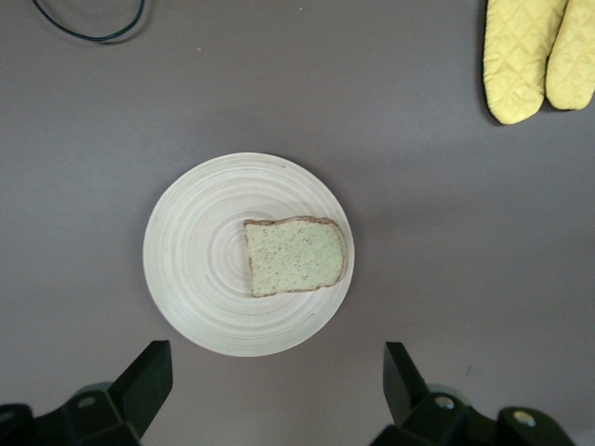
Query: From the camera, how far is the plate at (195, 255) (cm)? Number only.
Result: 52.3
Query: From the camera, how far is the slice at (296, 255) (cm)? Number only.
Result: 51.9
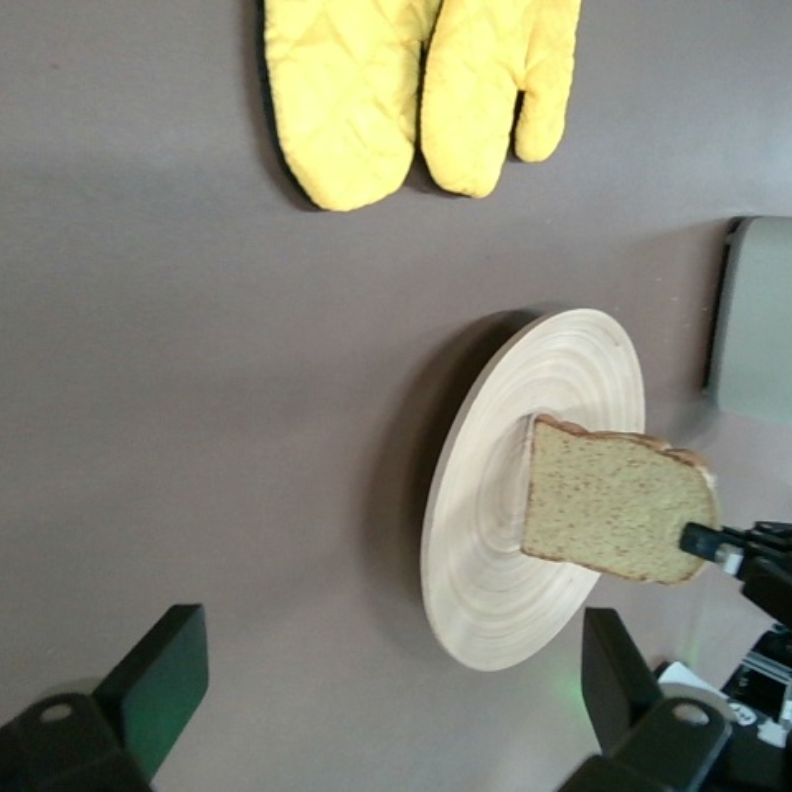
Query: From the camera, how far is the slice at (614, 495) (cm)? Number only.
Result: 48.9
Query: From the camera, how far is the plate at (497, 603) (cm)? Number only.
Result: 52.6
